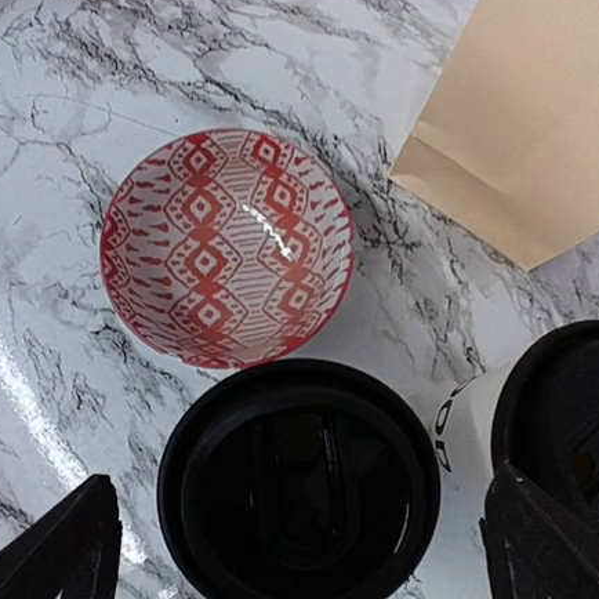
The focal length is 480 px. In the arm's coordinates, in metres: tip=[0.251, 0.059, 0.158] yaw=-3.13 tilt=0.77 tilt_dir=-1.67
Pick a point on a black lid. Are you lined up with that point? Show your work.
Black lid: at (300, 485)
Going straight down, the gripper lands at: (287, 477)
Gap right in the image ≈ 0.004 m
Gap up in the image ≈ -0.003 m
Image right, in the arm's axes = (cos(yaw), sin(yaw)) = (cos(-3.13), sin(-3.13)) = (-1.000, -0.012)
Image up, in the arm's axes = (-sin(yaw), cos(yaw)) = (0.012, -1.000)
Move = gap right * image right + gap up * image up = 0.004 * (-1.000, -0.012) + (-0.003) * (0.012, -1.000) = (-0.004, 0.003) m
Target = tip + move = (0.251, 0.059) + (-0.004, 0.003) = (0.247, 0.062) m
Distance to move = sqrt((-0.004)^2 + 0.003^2) = 0.005 m
Lined up (within 0.02 m)? 0.005 < 0.02, so yes
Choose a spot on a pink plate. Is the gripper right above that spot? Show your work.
Pink plate: at (229, 229)
Going straight down, the gripper lands at: (287, 477)
Gap right in the image ≈ -0.024 m
Gap up in the image ≈ 0.119 m
Image right, in the arm's axes = (cos(yaw), sin(yaw)) = (cos(-3.13), sin(-3.13)) = (-1.000, -0.012)
Image up, in the arm's axes = (-sin(yaw), cos(yaw)) = (0.012, -1.000)
Move = gap right * image right + gap up * image up = -0.024 * (-1.000, -0.012) + 0.119 * (0.012, -1.000) = (0.025, -0.119) m
Target = tip + move = (0.251, 0.059) + (0.025, -0.119) = (0.276, -0.060) m
Distance to move = sqrt(0.025^2 + (-0.119)^2) = 0.122 m
Lined up (within 0.02 m)? 0.122 >= 0.02, so no
